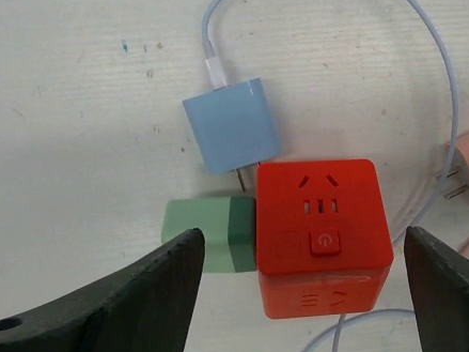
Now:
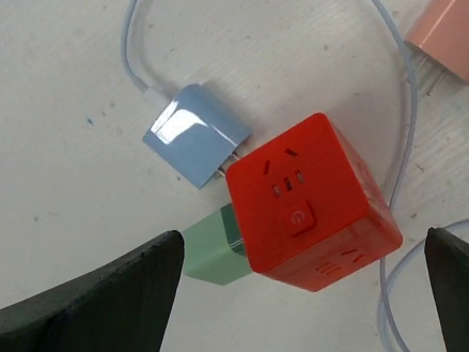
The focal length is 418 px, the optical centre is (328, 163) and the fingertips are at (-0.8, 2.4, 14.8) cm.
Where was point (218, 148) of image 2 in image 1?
[250, 148]
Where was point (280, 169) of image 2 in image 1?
[317, 190]
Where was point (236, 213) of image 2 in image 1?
[258, 209]
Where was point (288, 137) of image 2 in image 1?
[334, 166]
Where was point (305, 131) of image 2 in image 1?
[351, 168]
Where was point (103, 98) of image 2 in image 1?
[153, 34]
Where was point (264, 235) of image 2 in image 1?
[282, 242]
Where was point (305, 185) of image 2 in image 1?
[337, 215]
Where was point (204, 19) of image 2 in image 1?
[297, 27]
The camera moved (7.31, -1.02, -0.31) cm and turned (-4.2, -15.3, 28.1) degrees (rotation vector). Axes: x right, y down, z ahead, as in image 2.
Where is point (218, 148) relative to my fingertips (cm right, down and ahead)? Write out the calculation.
Match in image 1: (250, 148)
Lens distortion: small
With the camera's turn undone = (250, 148) rotated by (4.2, 15.3, -28.1) degrees = (353, 130)
Shift in x = 353 - 218 = 135 px
Pixels from centre = 353 - 328 = 25 px
Depth = (focal length * move right - pixels from centre * move ahead) / shift = (418 * 7.31 - 25 * (-0.31)) / 135 = (3055.58 - (-7.75)) / 135 = 3063.33 / 135 = 22.7 cm
Right of the camera = (x - centre x) * depth / focal length = (218 - 328) * 22.7 / 418 = -6.0 cm
Down from the camera = (y - centre y) * depth / focal length = (148 - 163) * 22.7 / 418 = -0.8 cm
Offset = (right, down, depth) - fingertips = (-6.0, -0.8, 22.7) - (-0.8, 2.4, 14.8) = (-5.2, -3.2, 7.9) cm
Would closing now pinch that exact spot? no
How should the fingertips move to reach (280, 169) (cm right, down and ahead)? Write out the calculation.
Match in image 1: (317, 190)
Lens distortion: small
With the camera's turn undone = (317, 190) rotated by (4.2, 15.3, -28.1) degrees = (433, 135)
Shift in x = 433 - 280 = 153 px
Pixels from centre = 433 - 328 = 105 px
Depth = (focal length * move right - pixels from centre * move ahead) / shift = (418 * 7.31 - 105 * (-0.31)) / 153 = (3055.58 - (-32.55)) / 153 = 3088.13 / 153 = 20.2 cm
Right of the camera = (x - centre x) * depth / focal length = (280 - 328) * 20.2 / 418 = -2.3 cm
Down from the camera = (y - centre y) * depth / focal length = (169 - 163) * 20.2 / 418 = 0.3 cm
Offset = (right, down, depth) - fingertips = (-2.3, 0.3, 20.2) - (-0.8, 2.4, 14.8) = (-1.5, -2.1, 5.4) cm
Would closing now pinch that exact spot? no
